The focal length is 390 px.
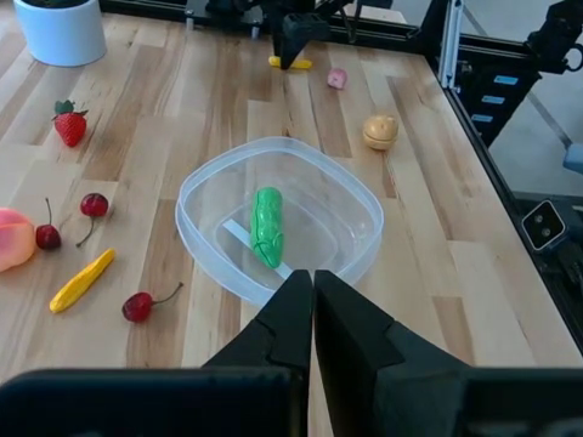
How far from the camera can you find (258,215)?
1.248ft

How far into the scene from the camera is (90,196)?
0.37m

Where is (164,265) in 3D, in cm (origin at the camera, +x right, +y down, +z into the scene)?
(-11.6, 4.3, 35.5)

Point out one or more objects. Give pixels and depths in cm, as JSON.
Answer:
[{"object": "green pepper", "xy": [269, 225], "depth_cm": 36.9}]

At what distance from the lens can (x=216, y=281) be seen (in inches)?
13.98

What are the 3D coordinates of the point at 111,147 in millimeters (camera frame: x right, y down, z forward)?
(-204, -80, 440)

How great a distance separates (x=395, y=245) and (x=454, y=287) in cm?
7.0

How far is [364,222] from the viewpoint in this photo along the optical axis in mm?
430

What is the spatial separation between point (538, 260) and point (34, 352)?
1.602 feet

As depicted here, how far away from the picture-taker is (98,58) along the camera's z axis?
54.5cm

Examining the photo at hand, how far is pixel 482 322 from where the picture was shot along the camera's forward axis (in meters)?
0.37

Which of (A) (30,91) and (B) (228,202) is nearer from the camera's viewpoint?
(B) (228,202)

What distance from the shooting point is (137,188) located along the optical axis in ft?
1.34

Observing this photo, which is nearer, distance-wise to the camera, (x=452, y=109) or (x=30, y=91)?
(x=30, y=91)

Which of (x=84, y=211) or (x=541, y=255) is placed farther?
(x=541, y=255)

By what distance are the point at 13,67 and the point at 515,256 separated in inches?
25.91

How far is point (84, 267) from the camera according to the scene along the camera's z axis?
339 mm

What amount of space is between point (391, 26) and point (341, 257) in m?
0.53
